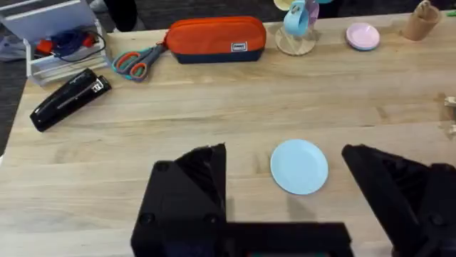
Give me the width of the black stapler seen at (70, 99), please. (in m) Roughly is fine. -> ~0.06 meters
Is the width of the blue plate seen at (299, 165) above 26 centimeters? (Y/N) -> N
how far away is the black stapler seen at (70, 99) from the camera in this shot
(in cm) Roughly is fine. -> ~59 centimeters
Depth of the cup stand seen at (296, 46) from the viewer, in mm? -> ~646 millimeters
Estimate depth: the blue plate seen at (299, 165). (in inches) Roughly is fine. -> ~21 inches
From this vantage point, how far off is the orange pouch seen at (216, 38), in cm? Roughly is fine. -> ~59 centimeters
